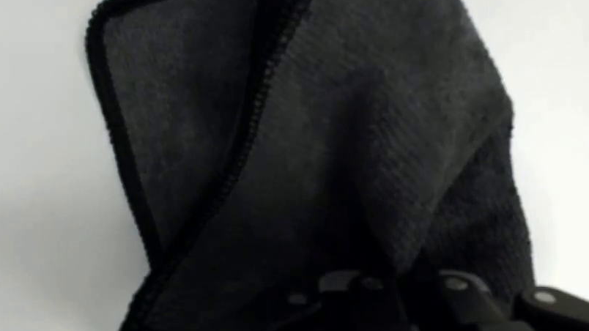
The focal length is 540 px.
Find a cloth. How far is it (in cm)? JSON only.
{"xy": [305, 102], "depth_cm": 15.1}
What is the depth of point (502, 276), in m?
0.150
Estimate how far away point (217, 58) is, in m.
0.181
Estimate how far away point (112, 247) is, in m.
0.195
